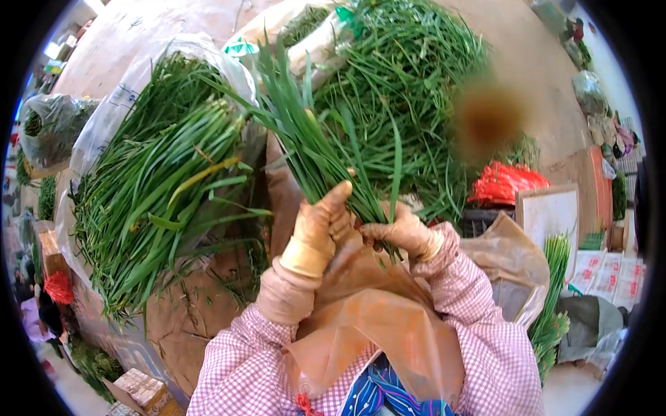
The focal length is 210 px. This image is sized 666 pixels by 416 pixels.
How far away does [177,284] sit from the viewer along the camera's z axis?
0.633 metres

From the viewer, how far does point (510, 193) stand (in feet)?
1.393

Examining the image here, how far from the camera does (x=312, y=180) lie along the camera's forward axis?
27.6 centimetres

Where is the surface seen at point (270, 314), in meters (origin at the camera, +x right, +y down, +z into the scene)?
(-0.082, 0.152, 0.278)

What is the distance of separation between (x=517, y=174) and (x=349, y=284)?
0.655 meters

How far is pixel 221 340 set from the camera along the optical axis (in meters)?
0.253

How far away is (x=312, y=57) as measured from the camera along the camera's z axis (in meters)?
0.535

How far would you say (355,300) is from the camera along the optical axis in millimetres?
304

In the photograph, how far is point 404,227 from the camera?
0.299 metres

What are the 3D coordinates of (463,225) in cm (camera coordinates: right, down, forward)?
(47.4, 5.3, 62.7)

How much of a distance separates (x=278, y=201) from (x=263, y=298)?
0.560 ft

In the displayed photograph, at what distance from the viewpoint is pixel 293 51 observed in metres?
0.506

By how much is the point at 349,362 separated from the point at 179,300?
0.763 m

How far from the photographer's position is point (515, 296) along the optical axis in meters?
0.266

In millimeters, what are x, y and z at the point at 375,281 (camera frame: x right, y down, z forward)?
(92, 135, 380)

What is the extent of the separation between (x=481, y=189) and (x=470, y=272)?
1.288 ft

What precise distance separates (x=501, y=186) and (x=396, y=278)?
429 mm
